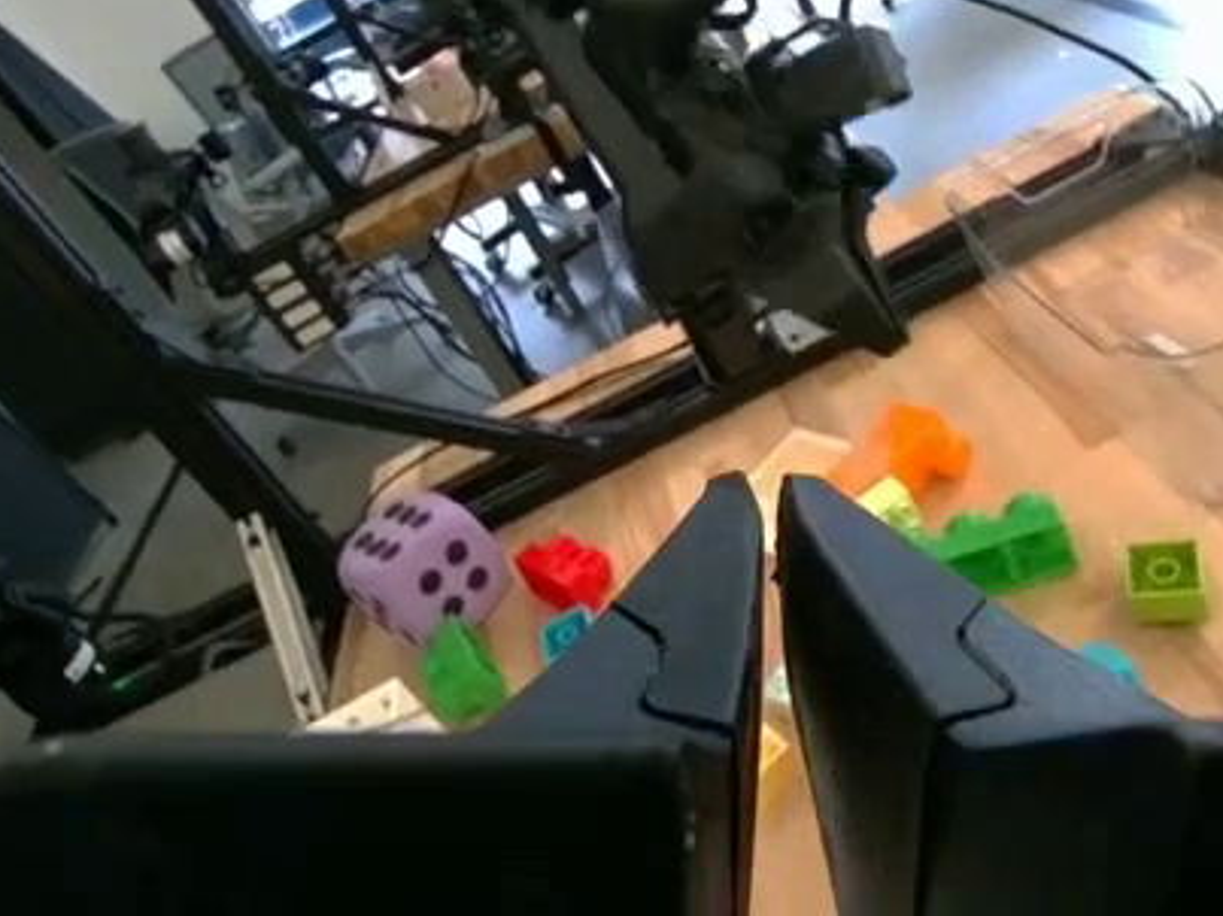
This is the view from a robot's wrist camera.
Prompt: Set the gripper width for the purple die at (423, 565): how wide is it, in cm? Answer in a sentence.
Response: A grasp on the purple die at (423, 565) requires a jaw opening of about 10.8 cm.

